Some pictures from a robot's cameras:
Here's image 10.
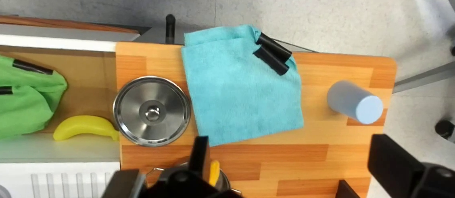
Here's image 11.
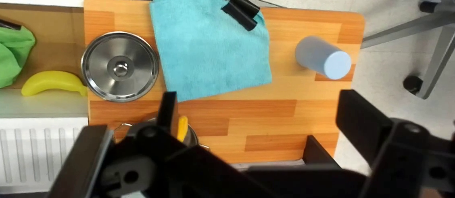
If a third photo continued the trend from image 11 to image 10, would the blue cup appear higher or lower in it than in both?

lower

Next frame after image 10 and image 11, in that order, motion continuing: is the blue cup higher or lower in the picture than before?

higher

